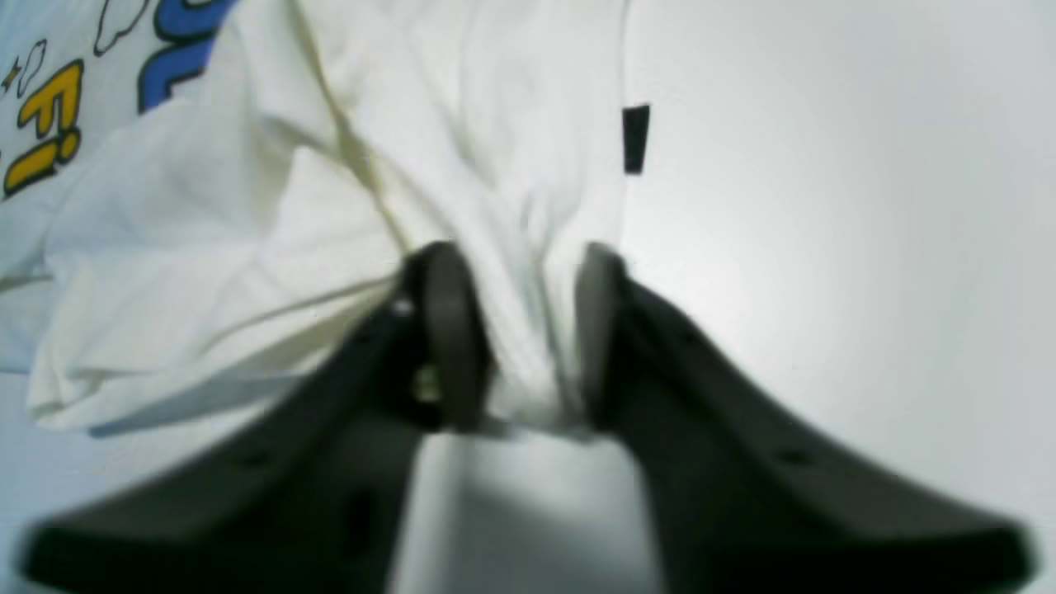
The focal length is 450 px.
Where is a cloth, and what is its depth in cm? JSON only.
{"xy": [393, 124], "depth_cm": 11.3}
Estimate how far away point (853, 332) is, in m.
0.10
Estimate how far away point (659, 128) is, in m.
0.12
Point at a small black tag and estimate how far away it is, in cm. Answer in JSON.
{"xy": [636, 114], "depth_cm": 11.6}
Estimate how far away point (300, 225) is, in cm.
11.8
